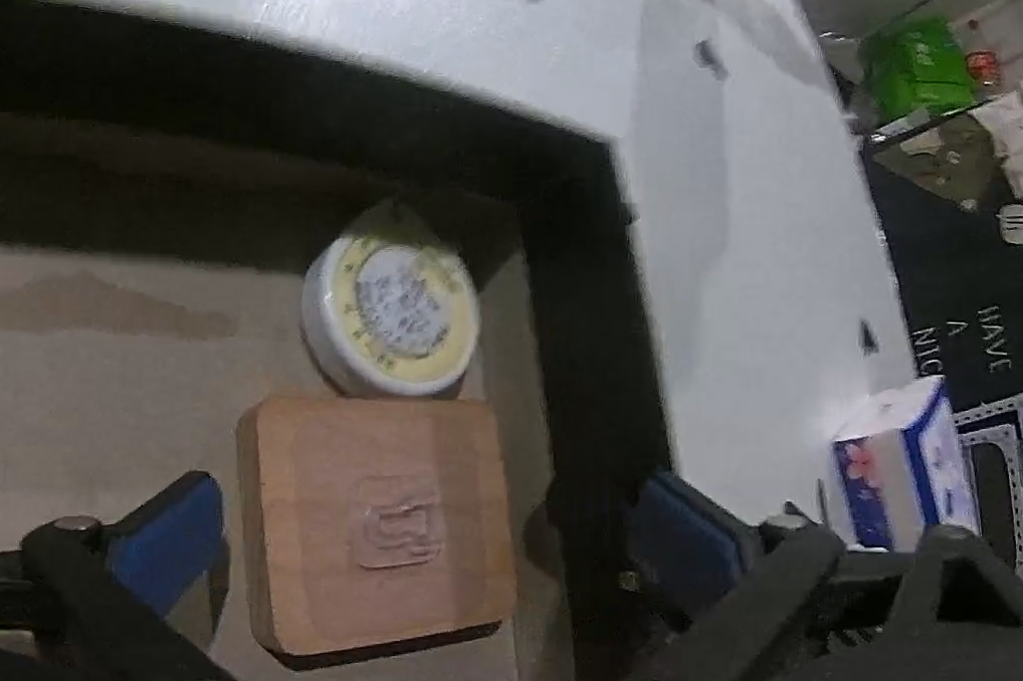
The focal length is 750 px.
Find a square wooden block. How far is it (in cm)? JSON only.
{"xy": [378, 531], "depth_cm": 18.0}
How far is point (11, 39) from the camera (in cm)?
13.0
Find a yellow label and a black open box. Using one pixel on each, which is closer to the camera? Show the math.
Yellow label: pixel (395, 315), depth ≈ 20.5 cm
Black open box: pixel (192, 49), depth ≈ 14.6 cm
Comparison: 14.6 < 20.5
Closer: black open box
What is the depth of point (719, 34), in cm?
43.9
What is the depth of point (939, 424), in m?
0.352
